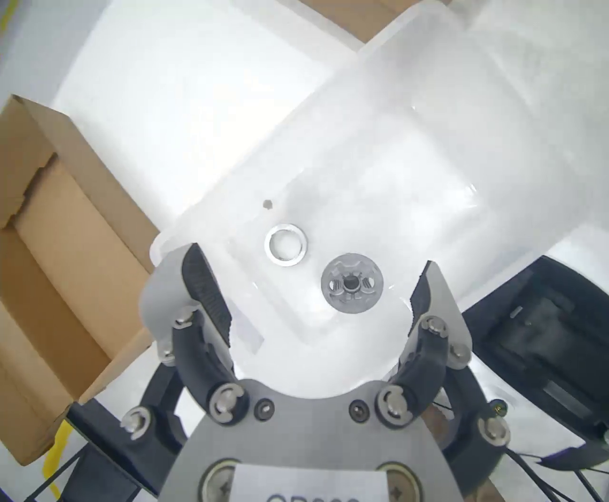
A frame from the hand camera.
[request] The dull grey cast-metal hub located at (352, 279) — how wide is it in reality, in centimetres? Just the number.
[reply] 5.5
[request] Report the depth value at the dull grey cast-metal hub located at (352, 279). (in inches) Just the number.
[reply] 8.0
